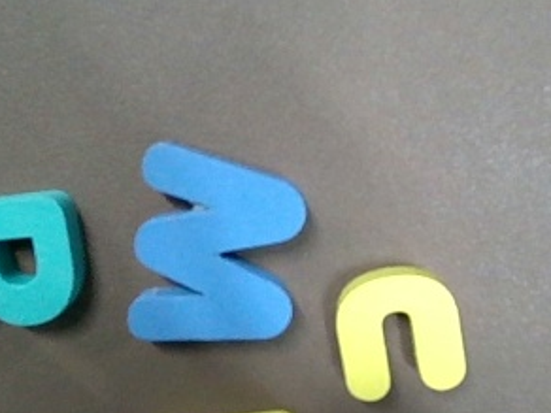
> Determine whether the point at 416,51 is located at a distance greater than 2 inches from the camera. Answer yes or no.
yes
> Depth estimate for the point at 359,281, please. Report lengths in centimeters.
14.0
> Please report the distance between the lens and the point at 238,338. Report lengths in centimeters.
14.0
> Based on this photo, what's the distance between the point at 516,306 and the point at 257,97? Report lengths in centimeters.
6.5
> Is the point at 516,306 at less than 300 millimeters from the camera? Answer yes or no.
yes
